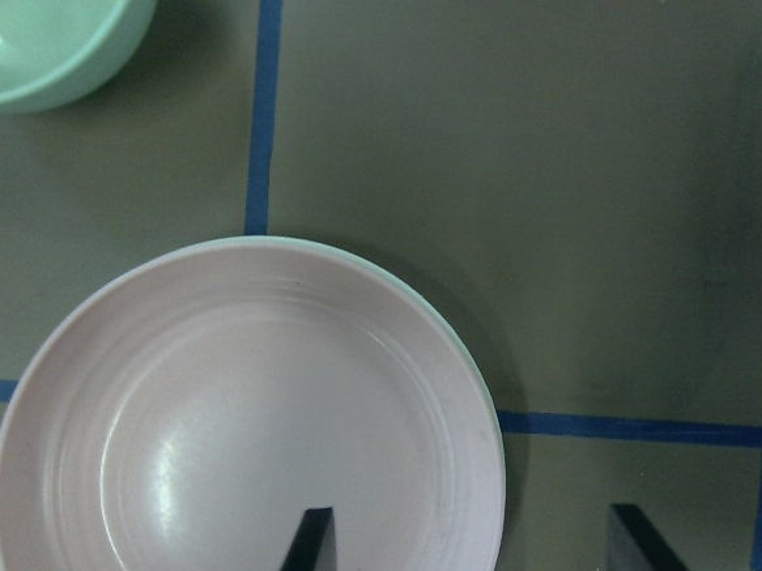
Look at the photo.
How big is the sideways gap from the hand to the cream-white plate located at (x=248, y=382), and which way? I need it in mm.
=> My estimate is 93 mm to the left.
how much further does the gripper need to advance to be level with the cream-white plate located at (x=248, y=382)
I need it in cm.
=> Roughly 12.5 cm ahead of the tips.
